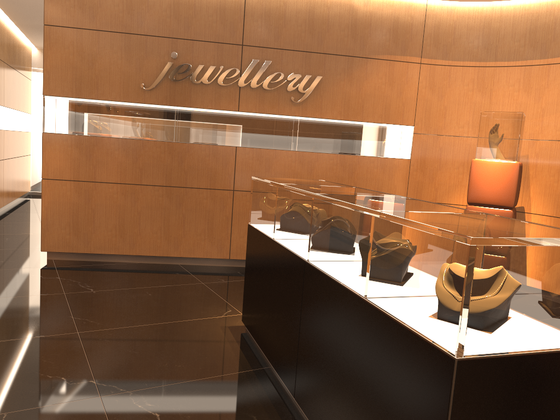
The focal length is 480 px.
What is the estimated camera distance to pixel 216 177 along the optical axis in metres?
5.69

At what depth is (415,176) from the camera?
19.7 feet

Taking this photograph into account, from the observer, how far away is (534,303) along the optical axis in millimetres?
1540

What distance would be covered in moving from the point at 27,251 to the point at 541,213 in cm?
606

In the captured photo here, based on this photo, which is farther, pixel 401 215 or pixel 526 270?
pixel 401 215

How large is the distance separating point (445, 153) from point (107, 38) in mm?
4160

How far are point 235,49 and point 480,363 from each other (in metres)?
4.77

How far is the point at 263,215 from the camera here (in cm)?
344

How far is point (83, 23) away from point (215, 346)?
387 cm

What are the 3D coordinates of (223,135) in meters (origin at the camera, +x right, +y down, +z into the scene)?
(-0.65, -0.87, 5.63)

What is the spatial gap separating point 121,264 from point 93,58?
7.64 feet

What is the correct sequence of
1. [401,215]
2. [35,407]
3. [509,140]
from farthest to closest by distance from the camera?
[509,140] > [35,407] > [401,215]

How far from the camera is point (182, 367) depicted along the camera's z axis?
3137mm

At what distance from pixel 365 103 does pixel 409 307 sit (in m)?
4.43

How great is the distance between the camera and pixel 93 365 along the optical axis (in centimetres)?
309

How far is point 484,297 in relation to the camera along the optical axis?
147cm

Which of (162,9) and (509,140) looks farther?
(162,9)

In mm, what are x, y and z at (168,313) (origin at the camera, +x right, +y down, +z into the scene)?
(-947, 877, 4127)

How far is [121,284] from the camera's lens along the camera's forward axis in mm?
4856

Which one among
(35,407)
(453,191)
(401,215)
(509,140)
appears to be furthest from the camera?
(453,191)

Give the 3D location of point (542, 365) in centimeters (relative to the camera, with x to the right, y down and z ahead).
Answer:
(85, 51, 158)

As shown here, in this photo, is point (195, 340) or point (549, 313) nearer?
point (549, 313)

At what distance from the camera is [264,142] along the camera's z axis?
5.71 meters
